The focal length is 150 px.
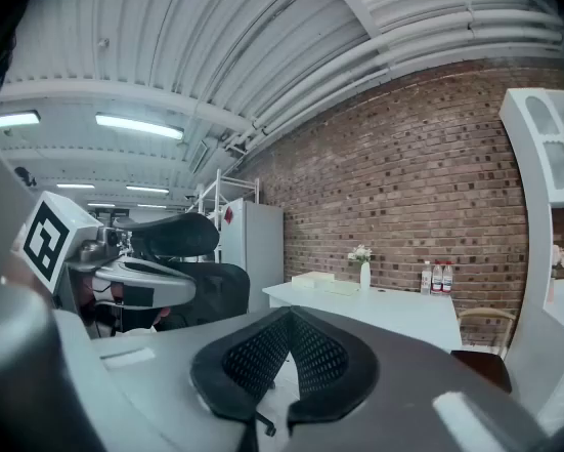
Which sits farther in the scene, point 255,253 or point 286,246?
point 286,246

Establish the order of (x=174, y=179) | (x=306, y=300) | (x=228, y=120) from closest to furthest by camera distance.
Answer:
1. (x=306, y=300)
2. (x=228, y=120)
3. (x=174, y=179)

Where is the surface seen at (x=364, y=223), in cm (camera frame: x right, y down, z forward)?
(67.8, -2.1, 116.9)

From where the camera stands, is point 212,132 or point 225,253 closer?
point 225,253

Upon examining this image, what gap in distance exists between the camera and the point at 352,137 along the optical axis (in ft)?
4.138

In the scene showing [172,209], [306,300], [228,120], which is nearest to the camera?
[306,300]

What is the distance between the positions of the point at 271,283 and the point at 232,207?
3.027 ft

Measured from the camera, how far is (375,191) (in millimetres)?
1113

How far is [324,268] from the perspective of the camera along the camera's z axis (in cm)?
143.5

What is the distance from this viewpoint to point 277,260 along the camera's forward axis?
173.3cm

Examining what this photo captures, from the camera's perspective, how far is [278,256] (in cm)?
175.0

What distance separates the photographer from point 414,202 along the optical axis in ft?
2.916

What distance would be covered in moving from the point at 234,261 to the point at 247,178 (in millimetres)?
1687

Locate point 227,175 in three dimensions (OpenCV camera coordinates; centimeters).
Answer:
(-122.1, -113.0, 332.9)

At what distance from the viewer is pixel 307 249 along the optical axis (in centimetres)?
161.3

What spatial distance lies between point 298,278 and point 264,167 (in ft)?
5.737

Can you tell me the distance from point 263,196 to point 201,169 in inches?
74.11

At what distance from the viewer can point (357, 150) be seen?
122.6 cm

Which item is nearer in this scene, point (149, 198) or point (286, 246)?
point (286, 246)

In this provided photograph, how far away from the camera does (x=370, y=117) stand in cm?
112.2

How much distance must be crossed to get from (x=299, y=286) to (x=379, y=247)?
0.720 metres

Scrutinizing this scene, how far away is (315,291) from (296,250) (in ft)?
2.249

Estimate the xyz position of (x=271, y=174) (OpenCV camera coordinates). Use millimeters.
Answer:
(-149, -732, 2161)
